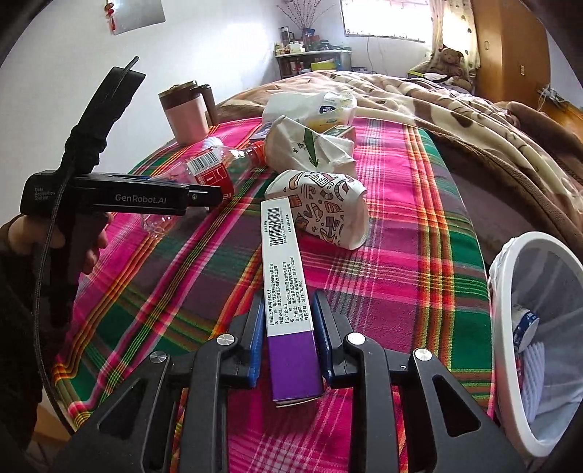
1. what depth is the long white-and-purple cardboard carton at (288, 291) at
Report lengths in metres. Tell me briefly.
0.108 meters or so.
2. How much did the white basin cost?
Can't tell from the photo.
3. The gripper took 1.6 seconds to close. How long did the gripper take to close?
It took 1.6 seconds to close.
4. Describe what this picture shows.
Black gripper fingers are around a long white and purple box over a table with a plaid cloth, with other packages on the table and a white basin beside it.
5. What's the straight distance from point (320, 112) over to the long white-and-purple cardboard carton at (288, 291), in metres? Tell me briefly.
approx 0.279 meters
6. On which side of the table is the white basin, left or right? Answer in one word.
Right
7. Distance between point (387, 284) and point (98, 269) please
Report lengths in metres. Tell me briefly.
0.300 meters
